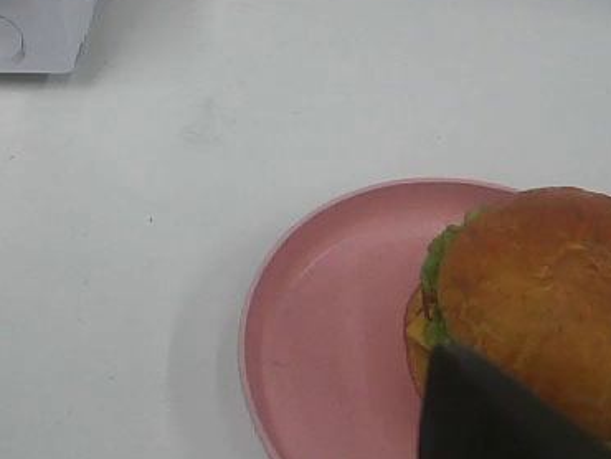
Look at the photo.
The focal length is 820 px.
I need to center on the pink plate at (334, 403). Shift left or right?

Right

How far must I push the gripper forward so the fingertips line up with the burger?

17.4 centimeters

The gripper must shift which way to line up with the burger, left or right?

Right

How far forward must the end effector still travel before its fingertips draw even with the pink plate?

21.7 centimeters

